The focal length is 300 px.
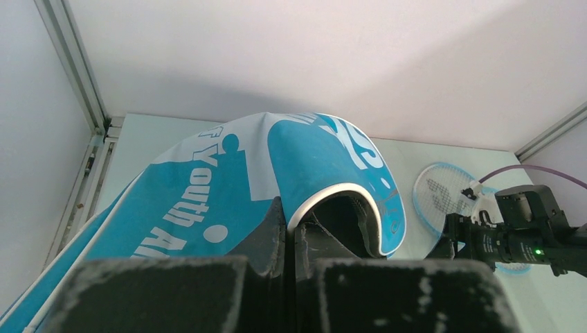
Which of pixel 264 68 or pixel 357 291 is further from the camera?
pixel 264 68

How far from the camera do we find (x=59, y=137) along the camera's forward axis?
1.678 ft

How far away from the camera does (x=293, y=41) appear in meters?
0.548

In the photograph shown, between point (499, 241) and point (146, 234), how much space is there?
547mm

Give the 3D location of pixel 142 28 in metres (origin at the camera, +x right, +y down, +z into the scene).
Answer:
(-0.259, -0.235, 0.500)

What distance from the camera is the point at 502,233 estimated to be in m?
0.493

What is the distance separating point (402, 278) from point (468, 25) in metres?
0.675

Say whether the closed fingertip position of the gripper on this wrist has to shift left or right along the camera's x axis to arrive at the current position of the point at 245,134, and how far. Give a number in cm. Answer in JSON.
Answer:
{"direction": "left", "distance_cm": 2.6}

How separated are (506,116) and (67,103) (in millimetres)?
1014

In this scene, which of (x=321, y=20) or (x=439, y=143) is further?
(x=439, y=143)

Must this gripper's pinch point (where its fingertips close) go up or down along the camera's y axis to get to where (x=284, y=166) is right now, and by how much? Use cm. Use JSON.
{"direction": "up", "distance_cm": 1.8}

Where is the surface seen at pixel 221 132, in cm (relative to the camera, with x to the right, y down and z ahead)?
(-4.5, -2.1, 18.0)

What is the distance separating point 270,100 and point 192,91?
0.539ft

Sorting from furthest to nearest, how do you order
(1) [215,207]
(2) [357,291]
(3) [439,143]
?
(3) [439,143] → (1) [215,207] → (2) [357,291]

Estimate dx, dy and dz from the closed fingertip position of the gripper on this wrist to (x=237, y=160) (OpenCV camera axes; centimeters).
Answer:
(-2.9, -2.1, 1.1)

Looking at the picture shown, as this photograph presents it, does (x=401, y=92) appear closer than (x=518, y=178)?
Yes

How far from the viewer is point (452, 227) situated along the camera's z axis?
0.543 m

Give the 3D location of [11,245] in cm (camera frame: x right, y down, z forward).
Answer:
(-39.0, 10.7, 40.6)

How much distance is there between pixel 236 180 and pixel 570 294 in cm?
88.5

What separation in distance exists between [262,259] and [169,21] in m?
0.537

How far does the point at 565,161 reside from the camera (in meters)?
0.844

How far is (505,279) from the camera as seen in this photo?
0.652 meters

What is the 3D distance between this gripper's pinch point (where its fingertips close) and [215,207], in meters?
0.040

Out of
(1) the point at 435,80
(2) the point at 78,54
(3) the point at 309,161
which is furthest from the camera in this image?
(1) the point at 435,80

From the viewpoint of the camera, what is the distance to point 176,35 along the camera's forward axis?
1.696 feet

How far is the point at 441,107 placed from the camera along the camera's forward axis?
0.734 metres

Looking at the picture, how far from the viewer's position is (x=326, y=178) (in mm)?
116
